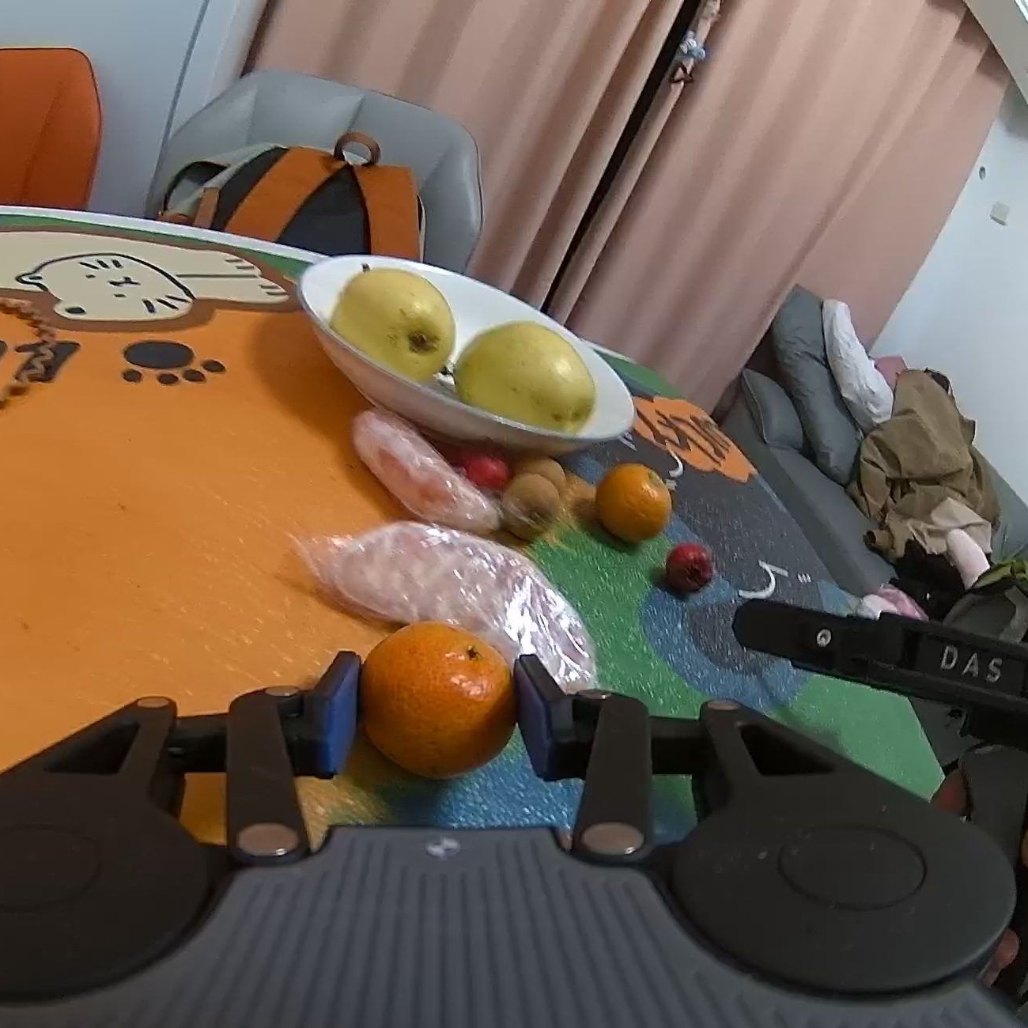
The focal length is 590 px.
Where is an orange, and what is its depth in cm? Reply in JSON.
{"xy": [436, 690], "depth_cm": 12.8}
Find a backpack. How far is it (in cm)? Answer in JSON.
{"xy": [304, 198], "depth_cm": 63.1}
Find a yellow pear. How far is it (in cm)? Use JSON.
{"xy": [391, 311], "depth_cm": 25.1}
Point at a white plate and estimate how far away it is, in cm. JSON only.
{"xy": [479, 304], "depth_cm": 39.0}
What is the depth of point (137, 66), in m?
0.664
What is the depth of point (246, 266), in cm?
38.3
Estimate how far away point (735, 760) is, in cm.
7.4
